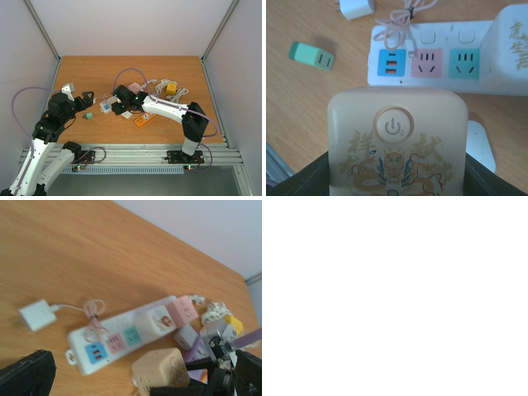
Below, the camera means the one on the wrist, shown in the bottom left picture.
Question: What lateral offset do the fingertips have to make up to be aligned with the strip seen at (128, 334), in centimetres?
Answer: Close to 3.2 centimetres to the left.

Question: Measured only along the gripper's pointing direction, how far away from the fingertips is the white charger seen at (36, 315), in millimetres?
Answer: 190 millimetres from the fingertips.

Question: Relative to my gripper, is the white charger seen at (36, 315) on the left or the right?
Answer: Going by the photo, left.

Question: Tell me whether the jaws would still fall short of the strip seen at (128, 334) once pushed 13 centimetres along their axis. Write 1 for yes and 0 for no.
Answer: 1

